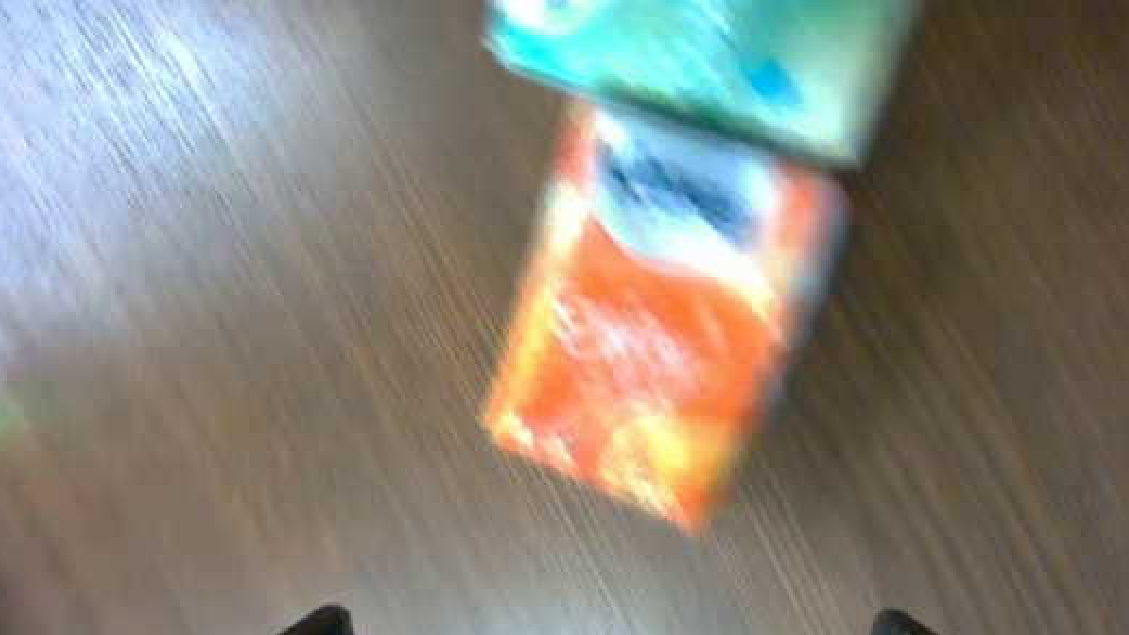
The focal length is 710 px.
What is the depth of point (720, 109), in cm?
13.1
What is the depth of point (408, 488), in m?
0.20
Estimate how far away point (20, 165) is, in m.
0.21
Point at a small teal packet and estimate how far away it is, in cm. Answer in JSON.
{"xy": [766, 68], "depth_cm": 12.5}
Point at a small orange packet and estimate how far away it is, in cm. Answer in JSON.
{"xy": [688, 241], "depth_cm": 13.3}
